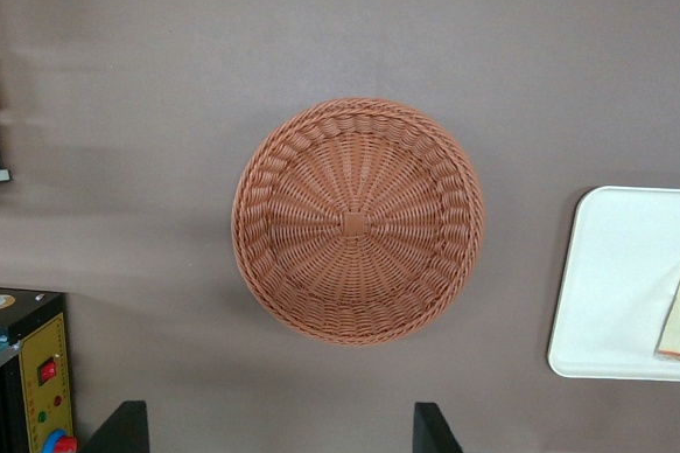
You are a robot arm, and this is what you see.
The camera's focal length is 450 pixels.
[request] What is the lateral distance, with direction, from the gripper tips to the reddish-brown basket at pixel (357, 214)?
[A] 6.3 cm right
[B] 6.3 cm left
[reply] A
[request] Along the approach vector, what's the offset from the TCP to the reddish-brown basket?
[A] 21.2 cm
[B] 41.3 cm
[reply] B
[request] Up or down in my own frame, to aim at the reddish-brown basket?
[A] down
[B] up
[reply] B
